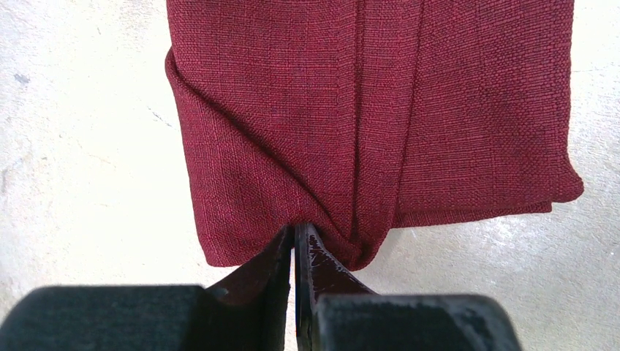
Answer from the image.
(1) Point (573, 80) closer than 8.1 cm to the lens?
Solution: no
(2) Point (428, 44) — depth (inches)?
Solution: 4.8 in
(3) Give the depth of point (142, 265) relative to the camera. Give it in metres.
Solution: 0.186 m
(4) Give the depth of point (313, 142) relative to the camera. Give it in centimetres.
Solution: 13.8 cm
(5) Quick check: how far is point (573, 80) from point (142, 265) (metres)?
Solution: 0.229 m
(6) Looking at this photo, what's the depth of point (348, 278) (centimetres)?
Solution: 8.6 cm
